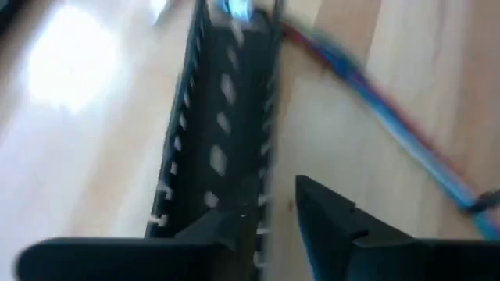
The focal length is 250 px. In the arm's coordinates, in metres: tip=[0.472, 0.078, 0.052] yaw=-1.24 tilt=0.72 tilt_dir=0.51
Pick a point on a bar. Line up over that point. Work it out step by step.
Bar: pixel (227, 117)
Spot straight below the gripper: (280, 201)
Error right in the image ≈ -0.031 m
Error up in the image ≈ 0.053 m
Image right, in the arm's axes = (cos(yaw), sin(yaw)) = (cos(-1.24), sin(-1.24)) = (0.325, -0.946)
Image up, in the arm's axes = (-sin(yaw), cos(yaw)) = (0.946, 0.325)
Move = error right × image right + error up × image up = -0.031 × (0.325, -0.946) + 0.053 × (0.946, 0.325) = (0.040, 0.047) m
Target = tip + move = (0.472, 0.078) + (0.040, 0.047) = (0.512, 0.125) m
Length of the move = √(0.040² + 0.047²) = 0.062 m
Lined up before the move (within 0.02 m)? 0.062 ≥ 0.02, so no
